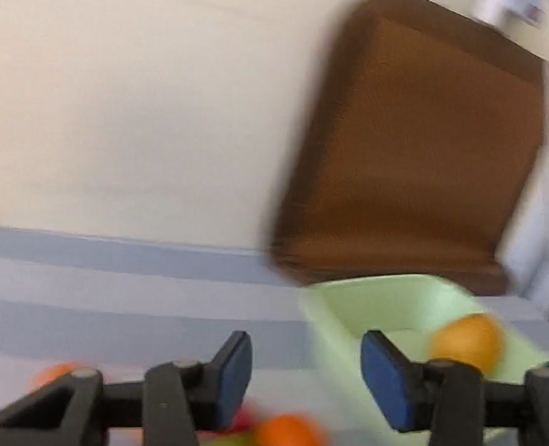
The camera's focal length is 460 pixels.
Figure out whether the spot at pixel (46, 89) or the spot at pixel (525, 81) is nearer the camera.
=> spot at pixel (46, 89)
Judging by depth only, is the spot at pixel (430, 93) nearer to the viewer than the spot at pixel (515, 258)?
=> Yes.
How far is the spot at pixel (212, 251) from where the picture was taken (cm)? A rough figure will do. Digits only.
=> 49
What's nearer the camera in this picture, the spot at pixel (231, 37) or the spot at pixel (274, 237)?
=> spot at pixel (231, 37)
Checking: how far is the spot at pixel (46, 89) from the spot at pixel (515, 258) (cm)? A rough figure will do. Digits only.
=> 69
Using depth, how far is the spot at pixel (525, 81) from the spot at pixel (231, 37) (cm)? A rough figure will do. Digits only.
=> 36
